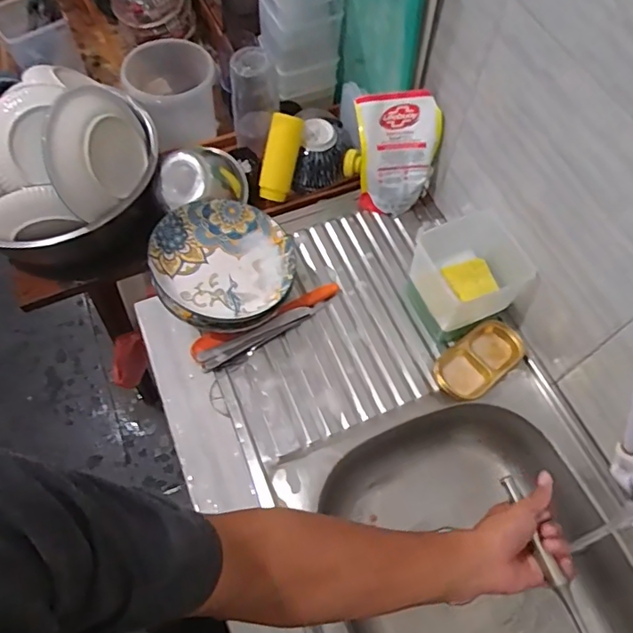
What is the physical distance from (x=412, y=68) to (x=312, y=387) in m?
0.581

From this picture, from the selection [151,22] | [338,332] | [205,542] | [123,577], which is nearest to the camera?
[123,577]

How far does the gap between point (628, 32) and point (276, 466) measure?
67.5 centimetres

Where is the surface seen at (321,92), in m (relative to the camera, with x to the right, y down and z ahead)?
(0.010, -0.472, 1.087)

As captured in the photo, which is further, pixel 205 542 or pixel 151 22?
pixel 151 22

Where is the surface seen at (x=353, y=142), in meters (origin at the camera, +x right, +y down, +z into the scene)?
(0.075, -0.355, 1.056)

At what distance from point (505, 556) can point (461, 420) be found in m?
0.335

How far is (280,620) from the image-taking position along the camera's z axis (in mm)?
439

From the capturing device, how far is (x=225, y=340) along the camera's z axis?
824mm

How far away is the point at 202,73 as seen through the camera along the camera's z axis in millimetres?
1047

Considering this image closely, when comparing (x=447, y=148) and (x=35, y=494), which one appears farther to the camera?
(x=447, y=148)

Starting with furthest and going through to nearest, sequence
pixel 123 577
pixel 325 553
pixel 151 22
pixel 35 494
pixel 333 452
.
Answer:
pixel 151 22 → pixel 333 452 → pixel 325 553 → pixel 123 577 → pixel 35 494

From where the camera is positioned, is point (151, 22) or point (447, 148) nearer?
point (447, 148)

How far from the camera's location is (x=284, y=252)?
0.853 metres

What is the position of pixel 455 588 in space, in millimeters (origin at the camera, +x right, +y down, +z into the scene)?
(134, 262, 499)

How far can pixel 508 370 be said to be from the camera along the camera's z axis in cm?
81.3

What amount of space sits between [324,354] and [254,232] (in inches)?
9.19

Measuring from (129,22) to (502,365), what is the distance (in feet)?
3.470

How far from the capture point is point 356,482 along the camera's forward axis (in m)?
0.837

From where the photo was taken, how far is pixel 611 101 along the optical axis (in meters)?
0.569

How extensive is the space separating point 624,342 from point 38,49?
1168 mm

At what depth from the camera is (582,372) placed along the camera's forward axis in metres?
0.756

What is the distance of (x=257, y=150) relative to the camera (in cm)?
102.6
